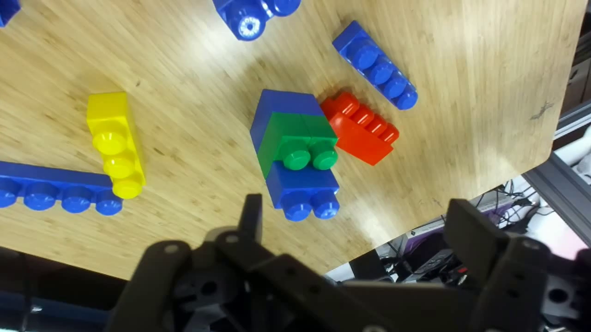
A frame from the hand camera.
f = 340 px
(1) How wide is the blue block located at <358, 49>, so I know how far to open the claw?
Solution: 3.1 cm
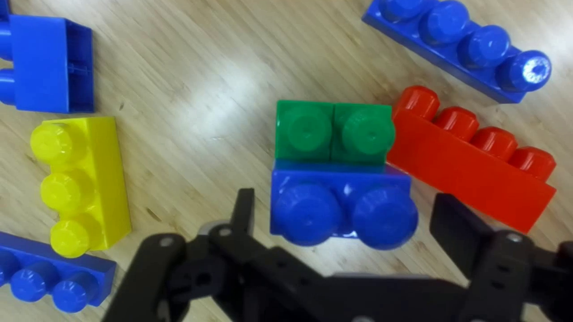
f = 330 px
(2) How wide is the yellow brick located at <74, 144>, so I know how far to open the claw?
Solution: 5.8 cm
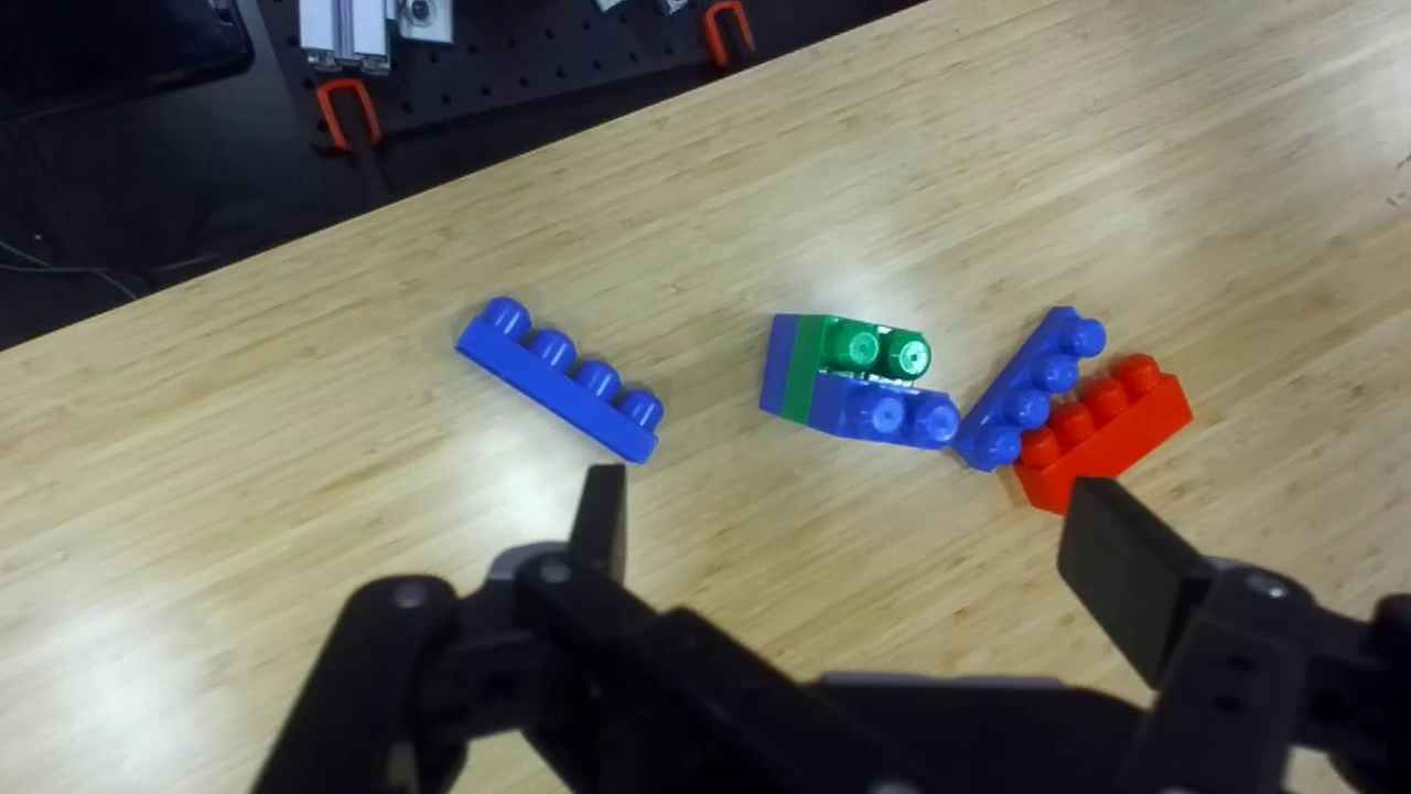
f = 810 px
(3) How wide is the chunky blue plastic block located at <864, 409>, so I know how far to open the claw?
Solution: 3.1 cm
